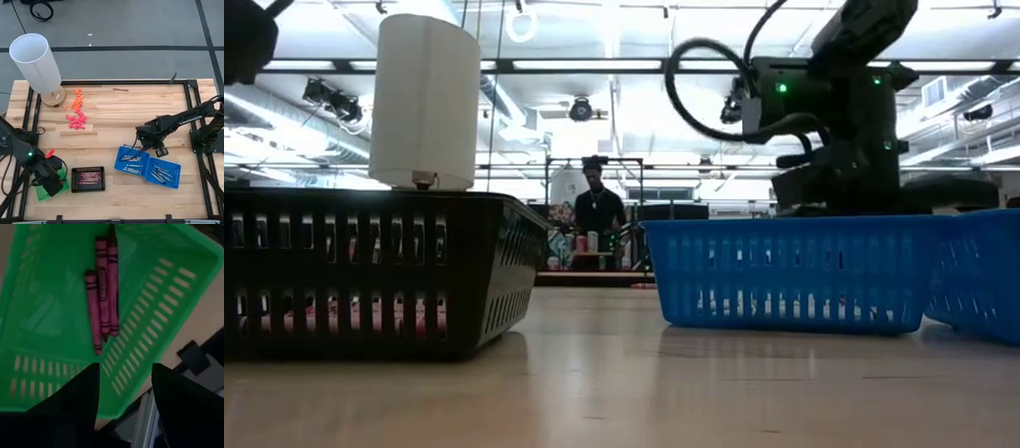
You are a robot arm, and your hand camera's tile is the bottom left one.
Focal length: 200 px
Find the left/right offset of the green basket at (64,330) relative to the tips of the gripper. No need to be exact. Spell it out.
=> Left five centimetres.
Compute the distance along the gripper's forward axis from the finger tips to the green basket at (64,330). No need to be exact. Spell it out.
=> Eight centimetres.
